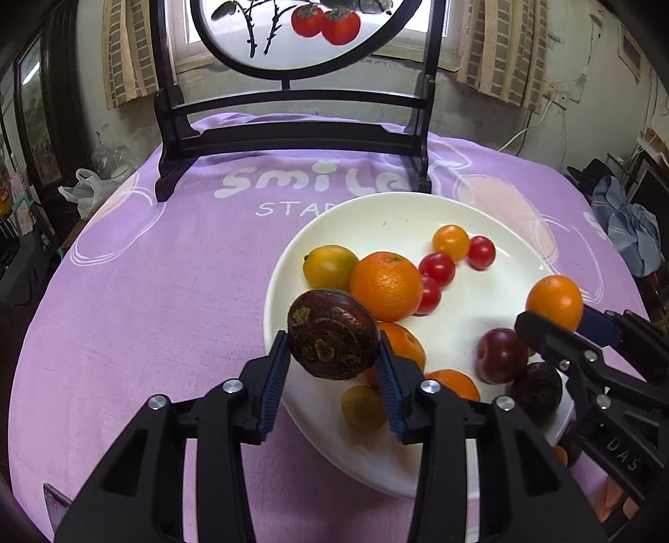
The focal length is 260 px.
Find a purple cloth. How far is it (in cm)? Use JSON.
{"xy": [154, 302], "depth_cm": 18.4}
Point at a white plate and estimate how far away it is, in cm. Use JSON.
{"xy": [400, 223], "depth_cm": 23.5}
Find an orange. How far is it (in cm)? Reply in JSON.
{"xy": [386, 283], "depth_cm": 14.1}
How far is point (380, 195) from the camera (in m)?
0.23
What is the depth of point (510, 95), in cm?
50.6
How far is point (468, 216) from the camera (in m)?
0.23
